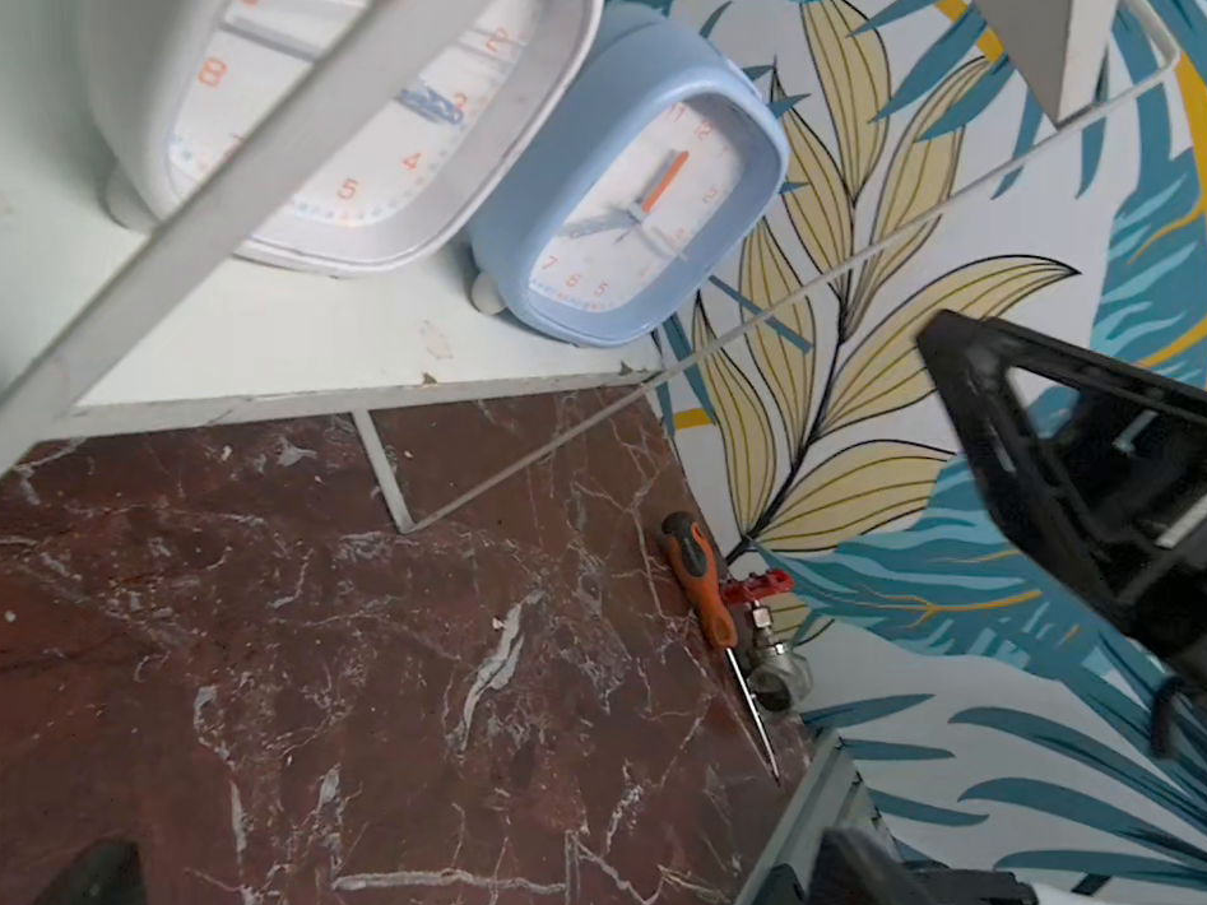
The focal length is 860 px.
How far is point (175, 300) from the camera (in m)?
0.115
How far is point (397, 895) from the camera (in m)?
0.346
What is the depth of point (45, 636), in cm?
28.7
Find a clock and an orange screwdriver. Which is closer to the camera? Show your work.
Clock: at (644, 182), depth ~ 25.5 cm
Orange screwdriver: at (686, 538), depth ~ 65.9 cm
Comparison: 25.5 < 65.9
Closer to the camera: clock
